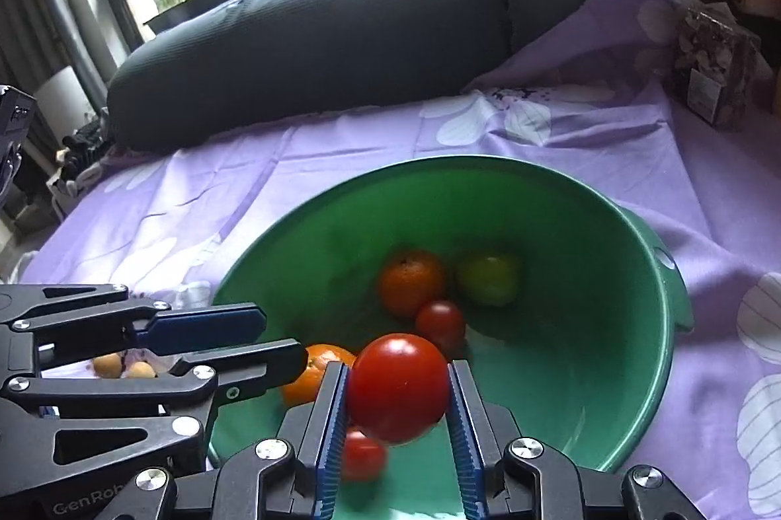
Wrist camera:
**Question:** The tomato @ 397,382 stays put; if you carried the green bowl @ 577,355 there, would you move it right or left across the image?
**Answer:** left

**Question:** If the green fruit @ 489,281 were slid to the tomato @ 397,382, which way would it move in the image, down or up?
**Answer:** down

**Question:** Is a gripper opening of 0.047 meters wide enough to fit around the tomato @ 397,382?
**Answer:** yes

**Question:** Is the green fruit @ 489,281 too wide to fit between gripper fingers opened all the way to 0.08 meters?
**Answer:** no

